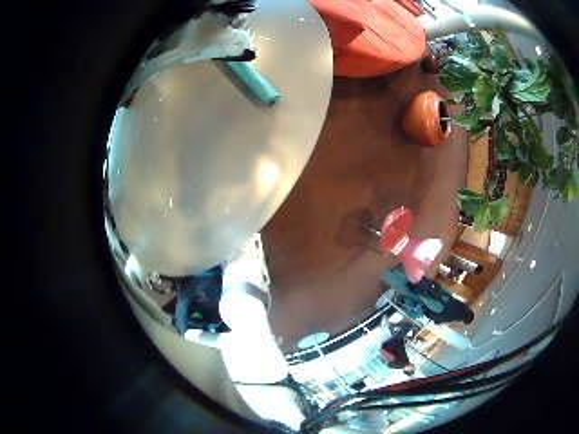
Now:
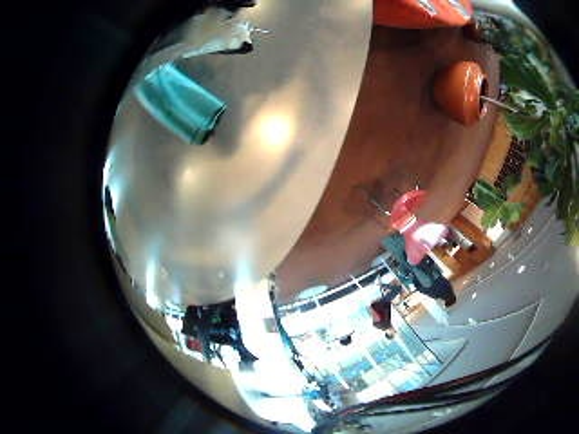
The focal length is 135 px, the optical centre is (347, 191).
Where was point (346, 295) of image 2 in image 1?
[352, 341]
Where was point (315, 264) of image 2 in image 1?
[313, 306]
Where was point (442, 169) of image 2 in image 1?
[426, 194]
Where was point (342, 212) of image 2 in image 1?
[336, 243]
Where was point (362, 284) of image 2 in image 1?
[369, 328]
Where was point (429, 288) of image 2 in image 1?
[442, 312]
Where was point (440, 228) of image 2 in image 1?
[437, 245]
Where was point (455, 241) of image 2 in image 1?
[459, 267]
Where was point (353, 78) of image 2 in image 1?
[324, 97]
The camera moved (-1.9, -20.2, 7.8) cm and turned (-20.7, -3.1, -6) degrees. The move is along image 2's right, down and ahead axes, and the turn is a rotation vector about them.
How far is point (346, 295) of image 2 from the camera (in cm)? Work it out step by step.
In image 1: (352, 341)
Lens distortion: too large to triangulate
Depth ≈ 271.2 cm
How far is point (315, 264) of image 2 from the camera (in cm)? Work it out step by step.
In image 1: (313, 306)
Lens distortion: too large to triangulate
Depth ≈ 174.7 cm
